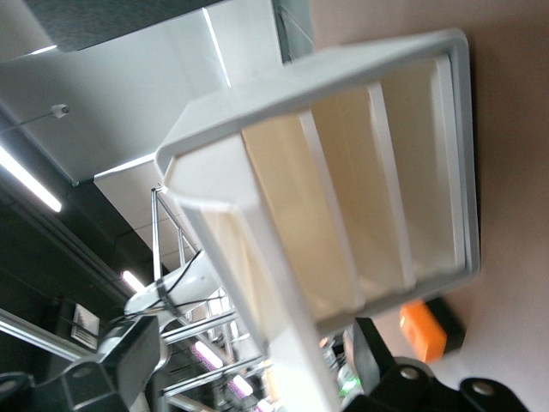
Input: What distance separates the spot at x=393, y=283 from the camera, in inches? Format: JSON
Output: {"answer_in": 16.6}
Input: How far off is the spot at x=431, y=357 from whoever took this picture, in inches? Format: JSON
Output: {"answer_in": 20.6}
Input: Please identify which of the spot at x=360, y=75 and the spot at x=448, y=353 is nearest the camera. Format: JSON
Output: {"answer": "spot at x=360, y=75"}
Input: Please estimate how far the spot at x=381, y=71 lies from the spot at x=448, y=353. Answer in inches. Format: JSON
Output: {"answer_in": 18.5}
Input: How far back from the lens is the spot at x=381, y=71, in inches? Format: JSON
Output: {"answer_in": 11.2}
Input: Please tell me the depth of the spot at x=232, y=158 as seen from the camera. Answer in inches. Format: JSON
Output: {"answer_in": 9.3}
